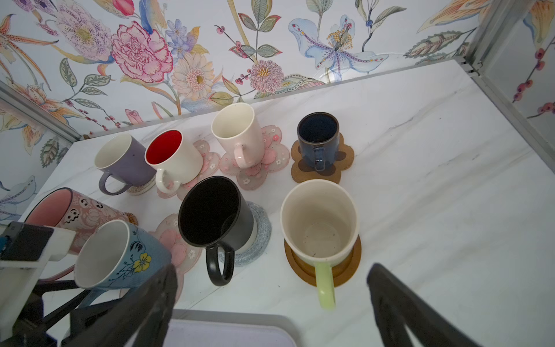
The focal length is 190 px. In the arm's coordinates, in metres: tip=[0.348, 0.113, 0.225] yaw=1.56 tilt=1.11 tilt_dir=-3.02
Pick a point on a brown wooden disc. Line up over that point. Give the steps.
Brown wooden disc: at (351, 271)
Spot straight below the gripper: (310, 300)
Gap right in the image ≈ 0.060 m
Gap up in the image ≈ 0.029 m
Image right, in the arm's axes = (cos(yaw), sin(yaw)) = (cos(1.56), sin(1.56)) = (0.011, 1.000)
Image up, in the arm's axes = (-sin(yaw), cos(yaw)) = (-1.000, 0.011)
Move = gap right × image right + gap up × image up = 0.060 × (0.011, 1.000) + 0.029 × (-1.000, 0.011) = (-0.028, 0.060) m
Target = tip + move = (0.348, 0.113) + (-0.028, 0.060) = (0.320, 0.173) m
Length of the move = √((-0.028)² + 0.060²) = 0.066 m
Lined up before moving (within 0.02 m)? 0.066 ≥ 0.02, so no
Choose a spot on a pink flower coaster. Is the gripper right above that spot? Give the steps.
Pink flower coaster: at (175, 243)
Spot straight below the gripper: (310, 300)
Gap right in the image ≈ -0.236 m
Gap up in the image ≈ 0.087 m
Image right, in the arm's axes = (cos(yaw), sin(yaw)) = (cos(1.56), sin(1.56)) = (0.011, 1.000)
Image up, in the arm's axes = (-sin(yaw), cos(yaw)) = (-1.000, 0.011)
Move = gap right × image right + gap up × image up = -0.236 × (0.011, 1.000) + 0.087 × (-1.000, 0.011) = (-0.090, -0.235) m
Target = tip + move = (0.348, 0.113) + (-0.090, -0.235) = (0.258, -0.122) m
Length of the move = √((-0.090)² + (-0.235)²) = 0.252 m
Lined up (within 0.02 m)? 0.252 ≥ 0.02, so no
